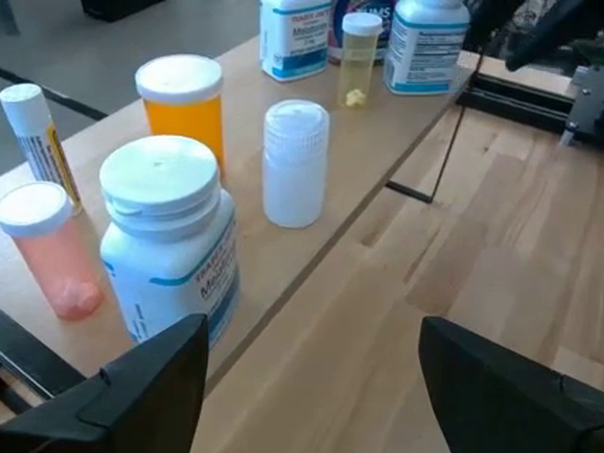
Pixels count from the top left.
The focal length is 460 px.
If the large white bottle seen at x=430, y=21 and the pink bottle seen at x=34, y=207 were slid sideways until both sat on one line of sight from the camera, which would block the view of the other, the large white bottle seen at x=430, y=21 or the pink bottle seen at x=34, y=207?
the pink bottle
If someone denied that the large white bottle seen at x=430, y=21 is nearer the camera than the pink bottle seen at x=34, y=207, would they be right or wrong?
right
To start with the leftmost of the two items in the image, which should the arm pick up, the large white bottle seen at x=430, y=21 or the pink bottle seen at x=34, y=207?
the pink bottle
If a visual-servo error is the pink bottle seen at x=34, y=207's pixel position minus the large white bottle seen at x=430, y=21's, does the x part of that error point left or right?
left
